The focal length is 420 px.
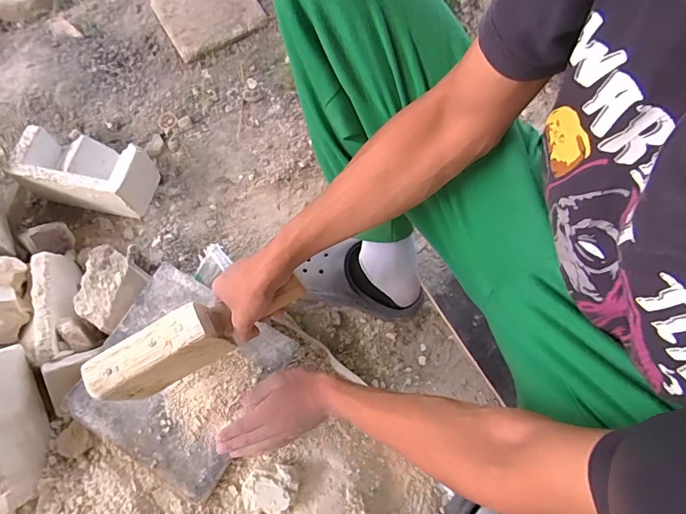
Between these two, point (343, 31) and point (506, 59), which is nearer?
point (506, 59)

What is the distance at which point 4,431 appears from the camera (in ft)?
1.781

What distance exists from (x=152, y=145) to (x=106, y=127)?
4.50 inches

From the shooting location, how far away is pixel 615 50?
0.234 metres

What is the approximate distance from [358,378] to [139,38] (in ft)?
2.817

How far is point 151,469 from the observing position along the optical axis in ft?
1.828

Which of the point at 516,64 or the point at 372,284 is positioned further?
the point at 372,284

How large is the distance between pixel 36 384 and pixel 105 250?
225 mm

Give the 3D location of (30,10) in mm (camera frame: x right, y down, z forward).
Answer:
(-835, -661, 1115)

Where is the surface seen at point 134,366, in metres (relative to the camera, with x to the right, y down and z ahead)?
(-0.225, 0.118, 0.450)

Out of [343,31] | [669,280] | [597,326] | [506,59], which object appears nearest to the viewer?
[669,280]

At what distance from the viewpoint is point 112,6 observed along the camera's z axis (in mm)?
975

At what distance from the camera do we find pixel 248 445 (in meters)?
0.522

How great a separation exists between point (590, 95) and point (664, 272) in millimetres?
115

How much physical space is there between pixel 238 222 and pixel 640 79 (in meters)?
0.647

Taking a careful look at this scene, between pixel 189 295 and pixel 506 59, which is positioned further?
pixel 189 295

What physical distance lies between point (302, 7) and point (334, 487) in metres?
0.563

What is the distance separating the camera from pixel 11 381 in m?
0.569

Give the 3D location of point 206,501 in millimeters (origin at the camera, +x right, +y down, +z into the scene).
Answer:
(-179, 322, 548)

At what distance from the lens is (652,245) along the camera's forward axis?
0.215 meters

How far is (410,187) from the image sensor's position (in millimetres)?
398

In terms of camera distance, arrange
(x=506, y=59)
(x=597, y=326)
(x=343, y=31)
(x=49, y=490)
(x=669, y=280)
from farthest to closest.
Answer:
(x=49, y=490) → (x=343, y=31) → (x=597, y=326) → (x=506, y=59) → (x=669, y=280)

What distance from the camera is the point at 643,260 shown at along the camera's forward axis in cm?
22.6
